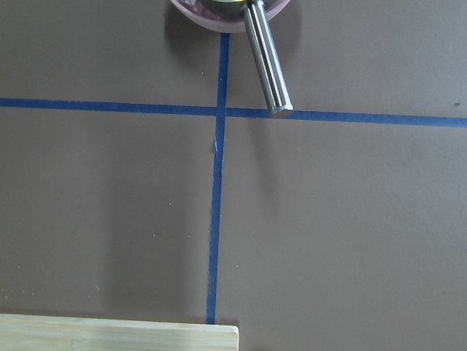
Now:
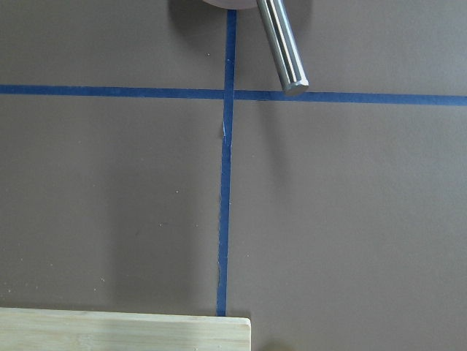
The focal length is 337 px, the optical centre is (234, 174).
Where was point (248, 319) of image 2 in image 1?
[236, 327]
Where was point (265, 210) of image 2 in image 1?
[254, 223]
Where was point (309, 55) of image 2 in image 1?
[297, 76]
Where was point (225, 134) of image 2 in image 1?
[216, 149]
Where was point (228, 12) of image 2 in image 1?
[221, 35]
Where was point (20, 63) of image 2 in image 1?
[21, 79]
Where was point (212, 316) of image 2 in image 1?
[202, 324]
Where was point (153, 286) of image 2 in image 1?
[146, 294]
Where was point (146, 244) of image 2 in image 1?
[139, 253]
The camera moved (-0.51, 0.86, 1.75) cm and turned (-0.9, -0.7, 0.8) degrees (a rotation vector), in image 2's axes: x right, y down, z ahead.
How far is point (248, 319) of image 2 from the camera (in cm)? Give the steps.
Match in image 1: (236, 327)
Lens distortion: small
Without the rotation = (236, 327) rotated by (0.9, 0.7, -0.8) degrees = (242, 321)
Parallax in x = 242 - 248 = -6 px, too small to triangulate
Depth ~ 35.3 cm
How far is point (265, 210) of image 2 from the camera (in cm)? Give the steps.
Match in image 1: (254, 223)
Lens distortion: small
Without the rotation = (254, 223) rotated by (0.9, 0.7, -0.8) degrees = (259, 217)
Parallax in y = 217 - 210 = 7 px, too small to triangulate
Depth ~ 35.4 cm
